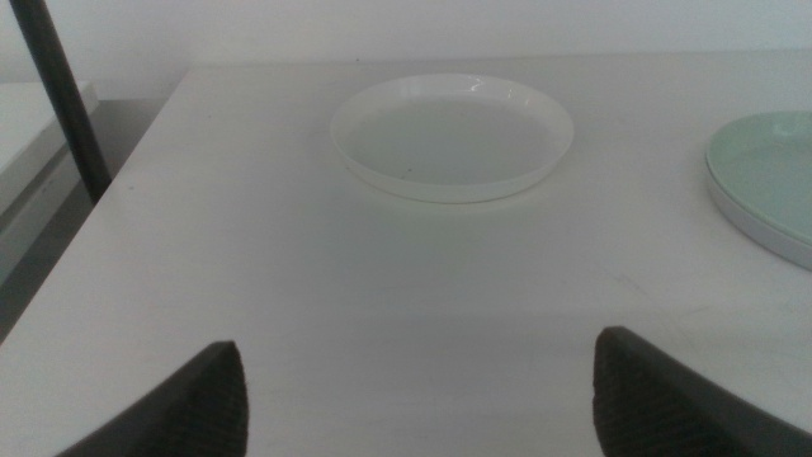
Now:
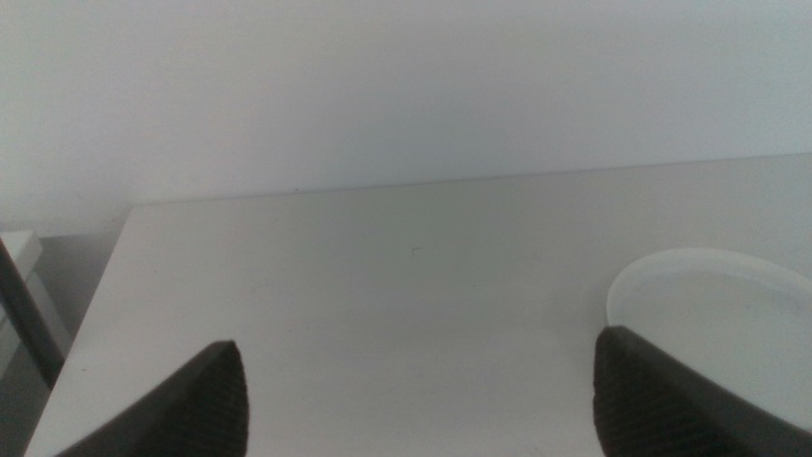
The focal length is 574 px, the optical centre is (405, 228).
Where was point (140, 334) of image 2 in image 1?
[190, 163]
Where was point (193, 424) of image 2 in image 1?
on the gripper
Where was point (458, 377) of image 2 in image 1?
[532, 215]
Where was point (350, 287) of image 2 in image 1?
[413, 137]
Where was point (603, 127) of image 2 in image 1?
[703, 0]
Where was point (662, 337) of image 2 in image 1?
[773, 192]
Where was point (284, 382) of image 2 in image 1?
[339, 209]
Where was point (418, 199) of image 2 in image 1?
[488, 72]
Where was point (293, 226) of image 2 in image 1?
[354, 88]
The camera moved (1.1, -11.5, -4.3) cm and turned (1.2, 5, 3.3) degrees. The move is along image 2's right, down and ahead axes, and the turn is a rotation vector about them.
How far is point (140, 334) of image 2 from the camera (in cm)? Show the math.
In image 1: (190, 163)
Lens distortion: small
With the camera's turn undone = (190, 163) rotated by (-1.2, -5, -3.3) degrees = (128, 187)
Disparity in y = 187 − 334 = -147 px
Pixels from centre = 187 − 228 = -41 px
Depth = (focal length × move down − pixels from centre × move ahead) ÷ disparity = (574 × (-11.5) − (-41) × (-4.3)) ÷ (-147) = (-6601 − 176.3) ÷ (-147) = -6777.3 ÷ (-147) = 46.1 cm
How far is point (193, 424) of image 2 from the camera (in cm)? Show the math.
In image 1: it moves with the camera, so can't triangulate
Depth ≈ 9.4 cm
